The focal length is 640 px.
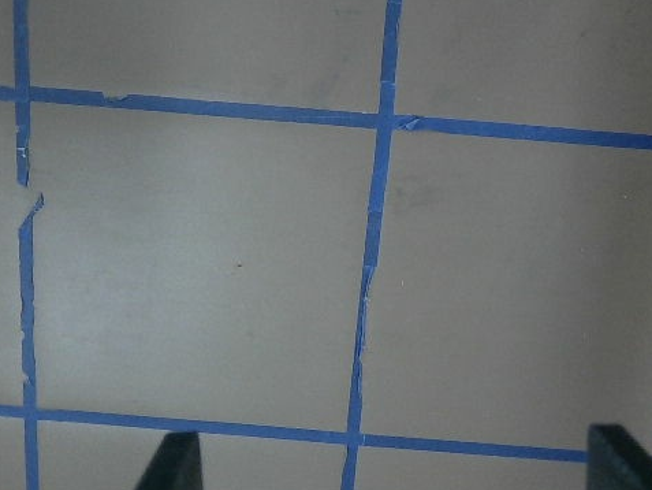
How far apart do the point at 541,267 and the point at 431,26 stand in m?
0.18

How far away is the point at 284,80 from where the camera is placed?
42.0cm

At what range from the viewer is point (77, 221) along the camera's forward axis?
1.487 feet

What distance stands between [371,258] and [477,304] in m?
0.08

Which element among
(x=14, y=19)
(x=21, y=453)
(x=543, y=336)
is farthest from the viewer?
(x=21, y=453)

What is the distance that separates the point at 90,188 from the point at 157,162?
51 mm

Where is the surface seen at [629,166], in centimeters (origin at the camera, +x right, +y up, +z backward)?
(20.7, 5.4, -42.6)

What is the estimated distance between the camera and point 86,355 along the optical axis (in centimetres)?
48.2

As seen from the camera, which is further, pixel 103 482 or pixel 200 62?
pixel 103 482

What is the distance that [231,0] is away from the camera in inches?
16.05

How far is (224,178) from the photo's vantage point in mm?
440

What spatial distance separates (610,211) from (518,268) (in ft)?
0.24

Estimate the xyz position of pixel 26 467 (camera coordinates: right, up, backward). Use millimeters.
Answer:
(-233, -173, -511)

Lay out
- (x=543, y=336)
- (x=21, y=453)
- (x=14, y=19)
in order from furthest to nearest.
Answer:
(x=21, y=453)
(x=543, y=336)
(x=14, y=19)

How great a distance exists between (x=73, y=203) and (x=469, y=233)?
0.915ft

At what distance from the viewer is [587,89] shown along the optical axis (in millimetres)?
414

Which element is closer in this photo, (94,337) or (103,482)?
(94,337)

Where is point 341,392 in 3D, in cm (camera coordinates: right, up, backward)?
(1.1, -11.0, -48.1)

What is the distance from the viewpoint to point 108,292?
46.7 cm

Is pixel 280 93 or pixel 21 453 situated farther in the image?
pixel 21 453

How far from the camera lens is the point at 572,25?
1.322 ft

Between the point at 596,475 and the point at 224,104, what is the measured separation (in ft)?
1.13

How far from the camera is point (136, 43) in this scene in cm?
41.8
